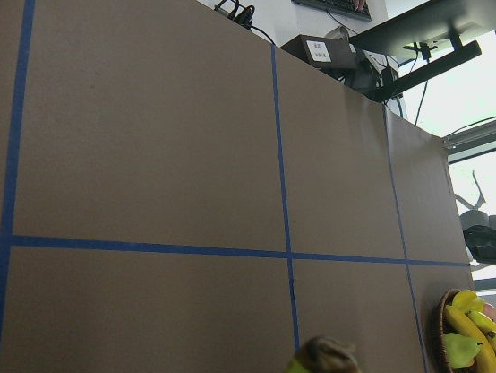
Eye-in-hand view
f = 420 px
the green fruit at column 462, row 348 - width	2.7 inches
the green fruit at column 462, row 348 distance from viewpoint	35.0 inches
